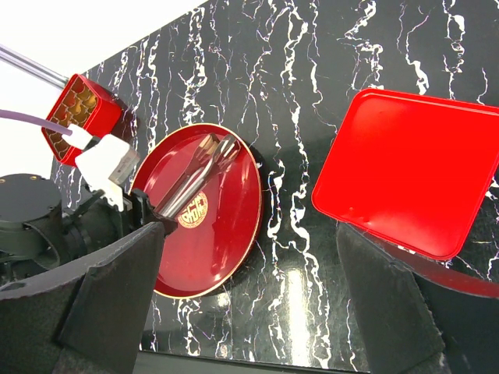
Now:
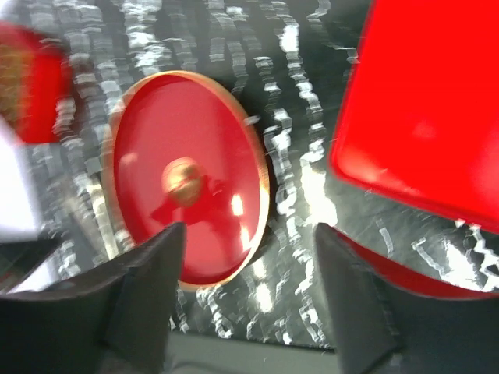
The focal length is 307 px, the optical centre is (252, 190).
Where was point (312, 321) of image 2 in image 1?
[279, 337]
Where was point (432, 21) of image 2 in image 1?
[384, 115]
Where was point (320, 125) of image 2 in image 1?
[306, 174]
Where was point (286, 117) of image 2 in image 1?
[282, 166]
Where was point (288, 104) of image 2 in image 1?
[289, 156]
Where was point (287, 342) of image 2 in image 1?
[252, 359]
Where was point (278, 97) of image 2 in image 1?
[280, 151]
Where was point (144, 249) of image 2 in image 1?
on the gripper
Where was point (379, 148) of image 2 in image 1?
[346, 192]
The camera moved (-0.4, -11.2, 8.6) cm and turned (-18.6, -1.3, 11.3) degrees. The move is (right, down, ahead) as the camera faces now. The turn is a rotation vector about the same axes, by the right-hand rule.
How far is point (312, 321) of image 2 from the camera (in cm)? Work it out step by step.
In image 1: (279, 337)
Lens distortion: small
With the camera's turn undone = (279, 337) rotated by (18.6, 1.3, -11.3) degrees = (300, 221)
Parallax in y = 221 - 321 = -100 px
Pixels from centre = 221 - 190 = 31 px
Depth = (focal length * move down - pixels from centre * move ahead) / parallax = (307 * (-11.2) - 31 * 8.6) / (-100) = (-3438.4 - 266.6) / (-100) = -3705 / (-100) = 37.0 cm
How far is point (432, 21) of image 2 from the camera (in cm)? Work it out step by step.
In image 1: (384, 115)
Lens distortion: small
With the camera's turn undone = (384, 115) rotated by (18.6, 1.3, -11.3) degrees = (384, -37)
Parallax in y = -37 - 21 = -58 px
Pixels from centre = -37 - 190 = -227 px
Depth = (focal length * move down - pixels from centre * move ahead) / parallax = (307 * (-11.2) - (-227) * 8.6) / (-58) = (-3438.4 - (-1952.2)) / (-58) = -1486.2 / (-58) = 25.6 cm
